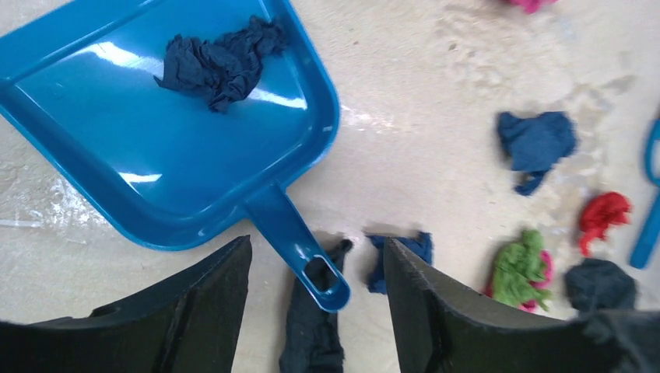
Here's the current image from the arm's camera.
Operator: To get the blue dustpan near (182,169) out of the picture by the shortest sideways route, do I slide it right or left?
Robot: left
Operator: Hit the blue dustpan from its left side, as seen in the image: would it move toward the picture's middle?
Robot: yes
